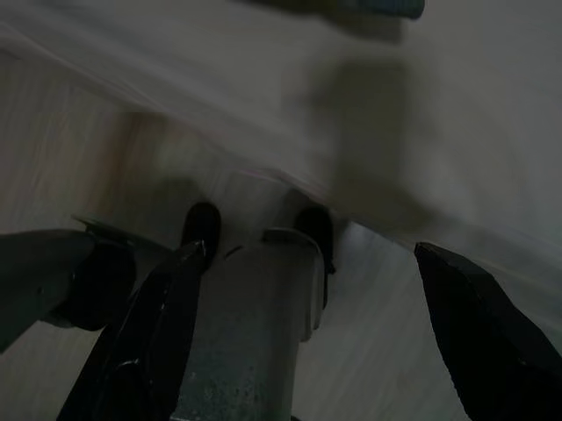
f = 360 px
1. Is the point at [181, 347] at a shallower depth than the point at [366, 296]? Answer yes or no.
Yes
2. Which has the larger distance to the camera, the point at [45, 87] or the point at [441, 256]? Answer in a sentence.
Looking at the point at [45, 87] and the point at [441, 256], the one further back is the point at [45, 87].
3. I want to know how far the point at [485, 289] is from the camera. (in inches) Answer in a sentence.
In camera coordinates, the point at [485, 289] has a depth of 3.2 in.
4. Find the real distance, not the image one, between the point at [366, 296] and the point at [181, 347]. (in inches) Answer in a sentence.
The vector from the point at [366, 296] to the point at [181, 347] has a length of 21.7 in.
